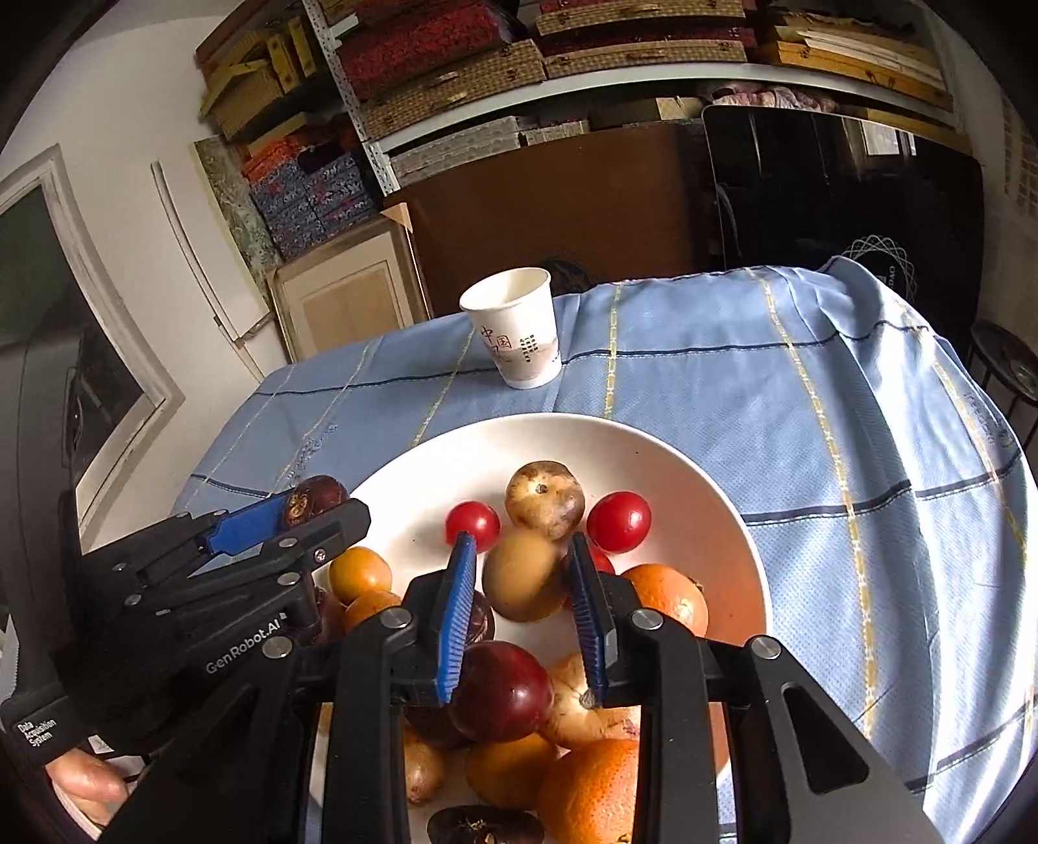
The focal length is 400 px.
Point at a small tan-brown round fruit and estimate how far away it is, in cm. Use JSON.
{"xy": [542, 496], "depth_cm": 20.2}
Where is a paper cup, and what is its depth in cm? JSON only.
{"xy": [510, 309], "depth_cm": 27.4}
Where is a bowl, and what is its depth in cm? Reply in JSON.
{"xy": [697, 534], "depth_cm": 17.5}
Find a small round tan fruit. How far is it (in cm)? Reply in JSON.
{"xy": [575, 725], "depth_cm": 11.9}
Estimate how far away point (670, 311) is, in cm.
34.2
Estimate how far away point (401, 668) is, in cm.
6.6
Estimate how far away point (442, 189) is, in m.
0.968
